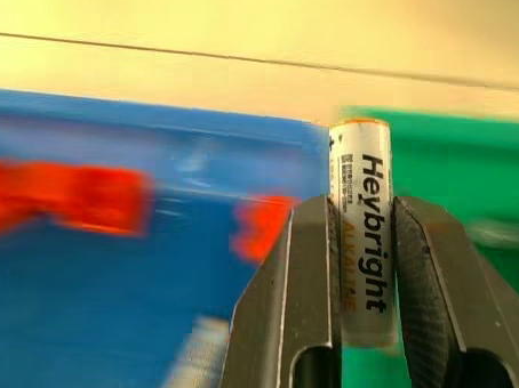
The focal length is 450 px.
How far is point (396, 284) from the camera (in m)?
0.089
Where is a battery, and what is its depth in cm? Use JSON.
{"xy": [362, 229], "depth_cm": 8.7}
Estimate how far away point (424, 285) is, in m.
0.068
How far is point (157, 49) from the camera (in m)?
0.270
